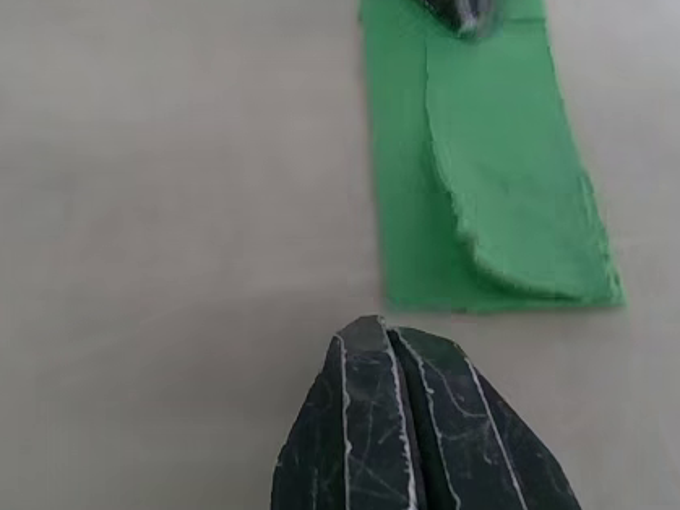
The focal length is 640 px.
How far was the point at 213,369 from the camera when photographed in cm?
9.6

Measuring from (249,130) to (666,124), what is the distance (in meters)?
0.08

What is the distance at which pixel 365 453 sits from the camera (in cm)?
6.3

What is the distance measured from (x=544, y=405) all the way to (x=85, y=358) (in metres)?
0.07

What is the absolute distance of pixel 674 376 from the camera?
0.10 meters

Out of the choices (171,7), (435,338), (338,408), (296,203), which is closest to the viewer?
(338,408)

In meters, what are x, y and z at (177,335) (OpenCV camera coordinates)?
(-0.025, 0.013, 0.100)

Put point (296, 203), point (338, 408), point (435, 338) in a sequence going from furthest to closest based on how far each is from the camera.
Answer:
1. point (296, 203)
2. point (435, 338)
3. point (338, 408)

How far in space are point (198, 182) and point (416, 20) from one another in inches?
2.46

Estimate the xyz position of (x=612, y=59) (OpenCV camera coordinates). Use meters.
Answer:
(0.057, -0.041, 0.133)

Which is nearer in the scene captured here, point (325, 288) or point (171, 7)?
point (325, 288)

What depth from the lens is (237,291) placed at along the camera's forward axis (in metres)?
0.10

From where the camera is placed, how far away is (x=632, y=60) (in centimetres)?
13.3

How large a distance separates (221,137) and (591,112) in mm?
73

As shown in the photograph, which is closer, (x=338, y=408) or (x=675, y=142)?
(x=338, y=408)

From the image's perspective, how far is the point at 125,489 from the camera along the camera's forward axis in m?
0.09

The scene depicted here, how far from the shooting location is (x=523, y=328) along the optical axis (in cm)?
10.3

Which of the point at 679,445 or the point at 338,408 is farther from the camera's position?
the point at 679,445

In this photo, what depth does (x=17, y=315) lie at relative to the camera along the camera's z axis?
10.1 centimetres

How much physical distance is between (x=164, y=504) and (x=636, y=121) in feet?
0.36

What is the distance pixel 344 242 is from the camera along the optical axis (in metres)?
0.11

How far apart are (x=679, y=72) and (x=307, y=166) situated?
0.08 meters

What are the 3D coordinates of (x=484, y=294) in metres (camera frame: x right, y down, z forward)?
(0.024, 0.007, 0.107)
